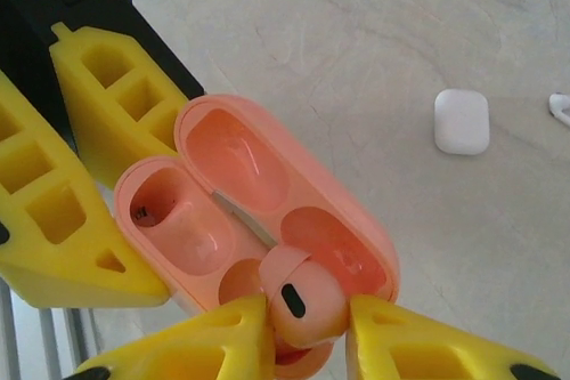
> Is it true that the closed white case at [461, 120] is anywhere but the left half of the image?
Yes
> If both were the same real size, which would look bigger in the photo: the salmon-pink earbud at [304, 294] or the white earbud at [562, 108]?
The salmon-pink earbud
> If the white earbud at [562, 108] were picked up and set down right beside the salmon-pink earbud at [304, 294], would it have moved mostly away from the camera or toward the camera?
Toward the camera
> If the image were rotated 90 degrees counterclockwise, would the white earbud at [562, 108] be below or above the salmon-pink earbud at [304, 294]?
Above
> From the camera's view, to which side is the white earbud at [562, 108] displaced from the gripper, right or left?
Right
